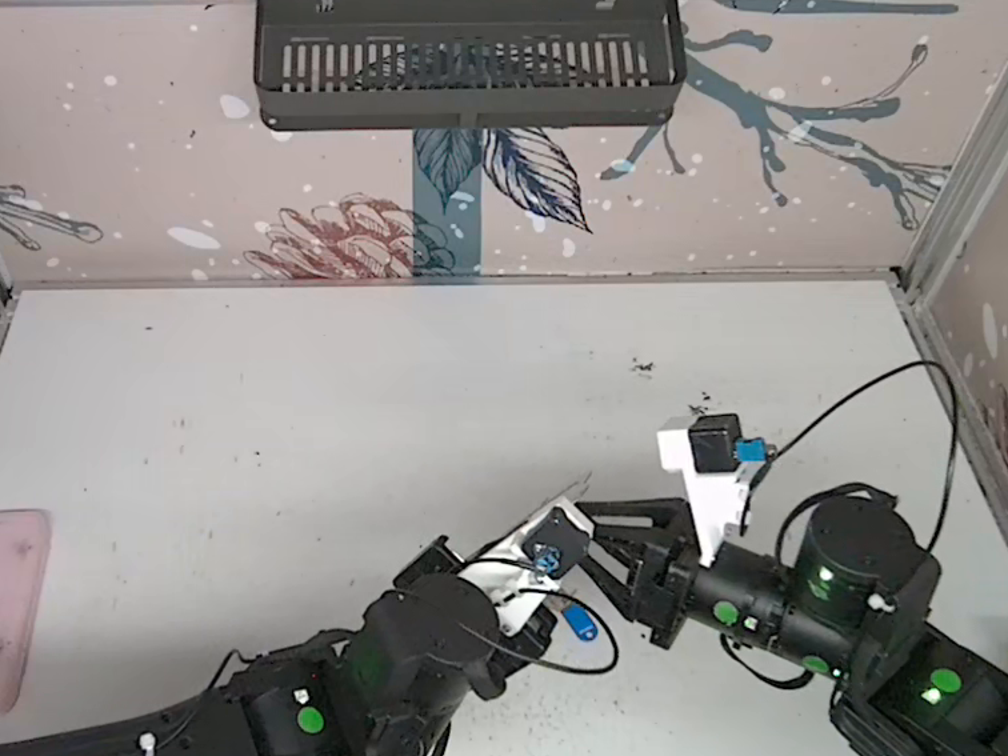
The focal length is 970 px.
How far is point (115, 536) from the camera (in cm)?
102.0
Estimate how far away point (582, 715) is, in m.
0.89
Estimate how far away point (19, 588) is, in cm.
95.5
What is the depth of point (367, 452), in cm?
108.0
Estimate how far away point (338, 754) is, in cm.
53.7
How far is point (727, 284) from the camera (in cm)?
127.8
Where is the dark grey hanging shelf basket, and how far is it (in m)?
(328, 58), 0.973 m
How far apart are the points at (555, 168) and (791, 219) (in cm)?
31.5
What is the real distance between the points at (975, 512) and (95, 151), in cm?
106.0
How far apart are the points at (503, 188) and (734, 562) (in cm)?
68.3
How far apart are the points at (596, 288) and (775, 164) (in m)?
0.26
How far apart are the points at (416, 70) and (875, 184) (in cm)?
58.0
